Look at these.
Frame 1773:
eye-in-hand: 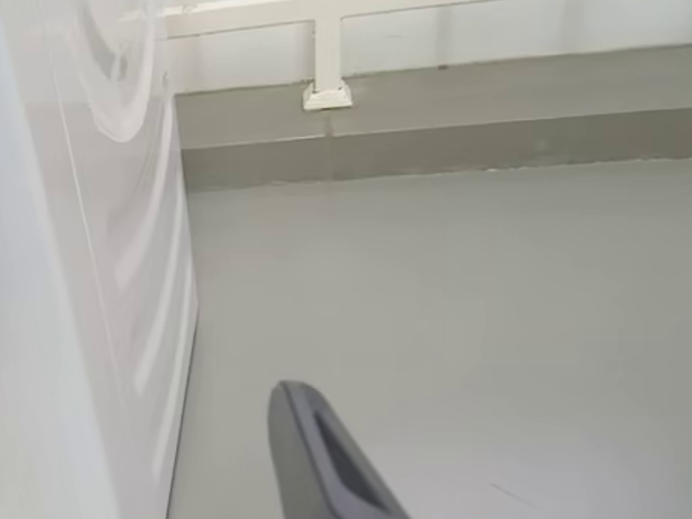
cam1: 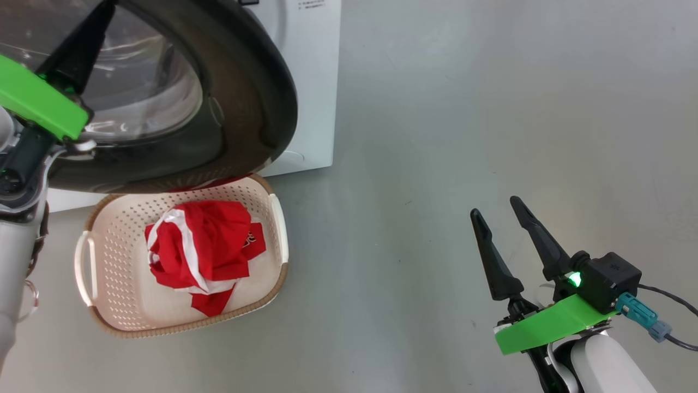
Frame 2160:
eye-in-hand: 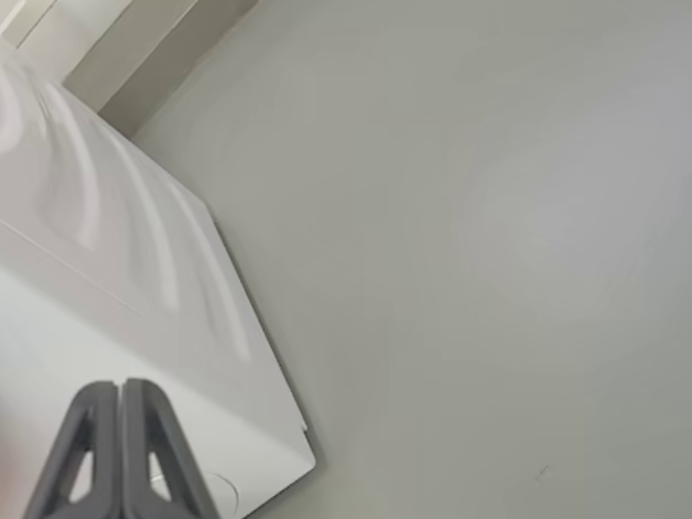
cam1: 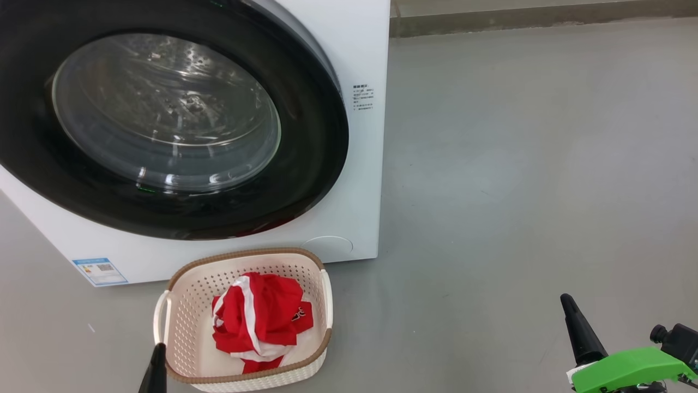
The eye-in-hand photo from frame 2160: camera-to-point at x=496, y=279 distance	68 centimeters
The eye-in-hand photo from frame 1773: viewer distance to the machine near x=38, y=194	34 centimeters
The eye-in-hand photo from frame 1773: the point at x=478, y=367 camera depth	85 centimeters
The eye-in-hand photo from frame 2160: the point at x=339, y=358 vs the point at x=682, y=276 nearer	the point at x=682, y=276
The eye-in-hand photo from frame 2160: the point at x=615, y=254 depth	63 centimeters
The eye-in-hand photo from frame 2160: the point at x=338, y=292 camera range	77 centimeters
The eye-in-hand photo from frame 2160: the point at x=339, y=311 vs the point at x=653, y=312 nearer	the point at x=653, y=312
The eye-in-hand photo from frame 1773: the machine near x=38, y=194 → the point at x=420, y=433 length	51 centimeters
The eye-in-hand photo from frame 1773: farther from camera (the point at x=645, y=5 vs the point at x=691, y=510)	the point at x=645, y=5
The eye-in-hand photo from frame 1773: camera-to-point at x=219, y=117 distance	130 centimeters
